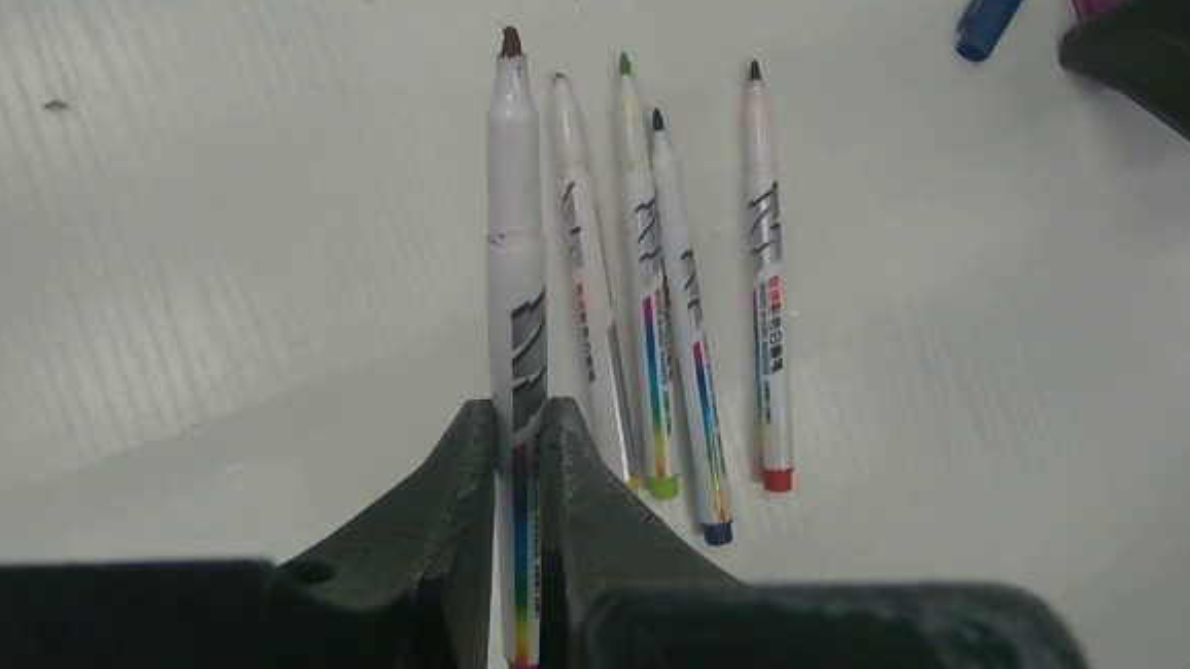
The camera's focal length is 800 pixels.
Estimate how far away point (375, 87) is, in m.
0.230
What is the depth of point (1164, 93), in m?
0.245
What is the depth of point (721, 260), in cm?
25.2
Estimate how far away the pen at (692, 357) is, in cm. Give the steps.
Physical size ≈ 13.6 cm
Opposite edges: (657, 110), (719, 544)
Size in the image = √((719 − 657)² + (544 − 110)²) = 438 px
Distance = focal length × physical size / size in the image = 800 × 13.6 / 438 = 24.8 cm
